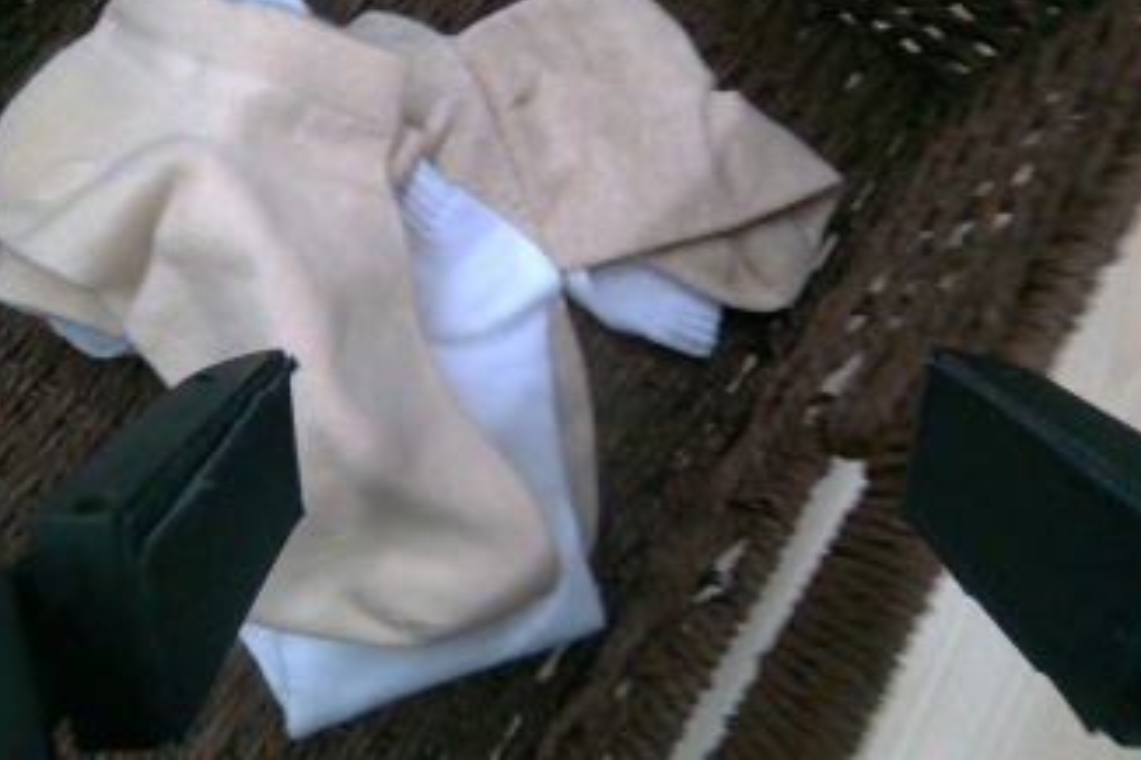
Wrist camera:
1. To decrease the gap between the white sock at x=638, y=299 and the beige sock at x=201, y=148 by moving only the white sock at x=638, y=299, do I sweep it left or right in the image?
left
2. If the white sock at x=638, y=299 and the beige sock at x=201, y=148 traded places, would the white sock at x=638, y=299 end up to the left or right of the beige sock at x=201, y=148?
left
3. If the image is revealed gradually from the bottom up, which of the beige sock at x=201, y=148 or the white sock at x=638, y=299 appears last?
the beige sock
4. If the photo were flipped upside down, which of the white sock at x=638, y=299 or the beige sock at x=201, y=148 would end up nearer the top edge?
the white sock
